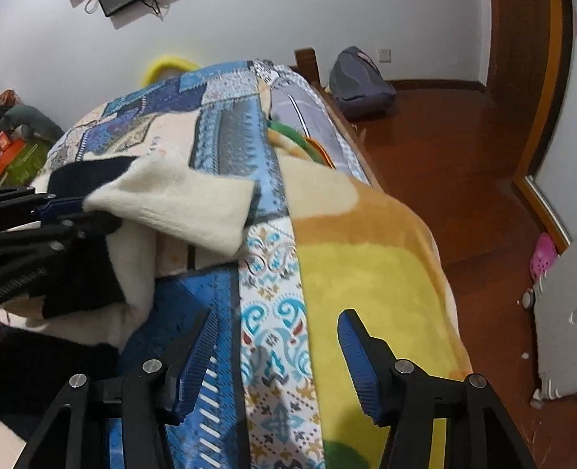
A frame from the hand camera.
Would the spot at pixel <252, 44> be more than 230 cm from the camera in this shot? No
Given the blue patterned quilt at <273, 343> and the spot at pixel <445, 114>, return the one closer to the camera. The blue patterned quilt at <273, 343> is nearer.
